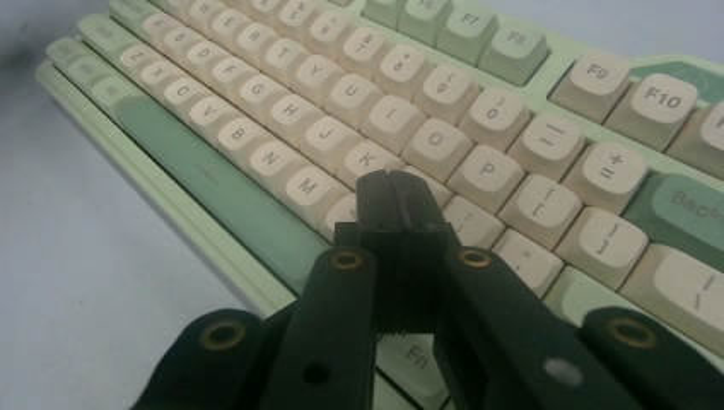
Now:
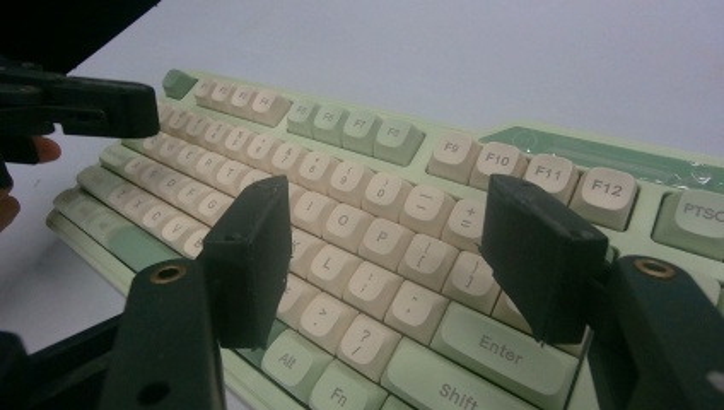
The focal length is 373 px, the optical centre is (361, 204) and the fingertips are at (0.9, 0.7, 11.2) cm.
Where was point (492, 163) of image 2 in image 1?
[654, 102]
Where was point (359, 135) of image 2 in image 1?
[468, 35]
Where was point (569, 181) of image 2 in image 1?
out of view
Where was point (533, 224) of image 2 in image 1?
out of view
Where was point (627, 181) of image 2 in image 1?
out of view
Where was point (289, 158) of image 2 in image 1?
[367, 47]
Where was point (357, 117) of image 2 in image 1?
[466, 10]
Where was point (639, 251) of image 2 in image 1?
out of view
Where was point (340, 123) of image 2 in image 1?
[442, 14]
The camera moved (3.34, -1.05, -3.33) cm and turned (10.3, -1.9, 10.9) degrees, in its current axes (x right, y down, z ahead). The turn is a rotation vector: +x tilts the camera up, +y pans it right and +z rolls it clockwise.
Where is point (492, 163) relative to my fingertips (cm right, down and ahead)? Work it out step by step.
Match in image 1: (654, 102)
Lens distortion: small
Without the rotation = (654, 102) rotated by (-10.3, 1.9, -10.9) degrees = (643, 116)
Disparity in x = 643 - 492 = 151 px
Pixels from centre = 643 - 361 = 282 px
Depth = (focal length * move right - pixels from centre * move ahead) / disparity = (373 * 3.34 - 282 * (-3.33)) / 151 = (1245.82 - (-939.06)) / 151 = 2184.88 / 151 = 14.5 cm
Right of the camera = (x - centre x) * depth / focal length = (492 - 361) * 14.5 / 373 = 5.1 cm
Down from the camera = (y - centre y) * depth / focal length = (163 - 204) * 14.5 / 373 = -1.6 cm
Offset = (right, down, depth) - fingertips = (5.1, -1.6, 14.5) - (0.9, 0.7, 11.2) = (4.2, -2.3, 3.3) cm
Between the fingers? no
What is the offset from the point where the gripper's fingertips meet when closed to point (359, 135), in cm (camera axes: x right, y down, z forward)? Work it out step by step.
Match in image 1: (468, 35)
Lens distortion: small
Without the rotation = (468, 35) rotated by (-10.3, 1.9, -10.9) degrees = (448, 92)
Disparity in x = 448 - 359 = 89 px
Pixels from centre = 448 - 361 = 87 px
Depth = (focal length * move right - pixels from centre * move ahead) / disparity = (373 * 3.34 - 87 * (-3.33)) / 89 = (1245.82 - (-289.71)) / 89 = 1535.53 / 89 = 17.3 cm
Right of the camera = (x - centre x) * depth / focal length = (359 - 361) * 17.3 / 373 = -0.1 cm
Down from the camera = (y - centre y) * depth / focal length = (135 - 204) * 17.3 / 373 = -3.2 cm
Offset = (right, down, depth) - fingertips = (-0.1, -3.2, 17.3) - (0.9, 0.7, 11.2) = (-1.0, -3.9, 6.1) cm
Between the fingers? no
